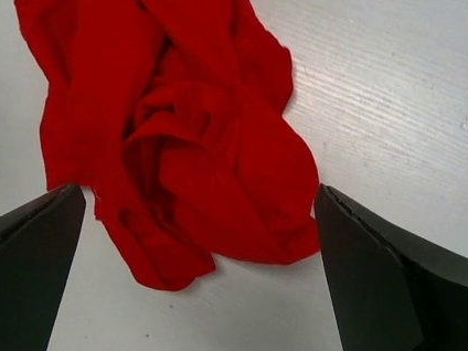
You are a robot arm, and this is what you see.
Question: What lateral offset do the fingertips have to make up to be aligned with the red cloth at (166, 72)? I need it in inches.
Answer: For the fingers to line up with the red cloth at (166, 72), the hand should shift 1.3 in left.

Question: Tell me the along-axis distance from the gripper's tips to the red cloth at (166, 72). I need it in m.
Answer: To be level with the red cloth at (166, 72), the gripper must still advance 0.170 m.

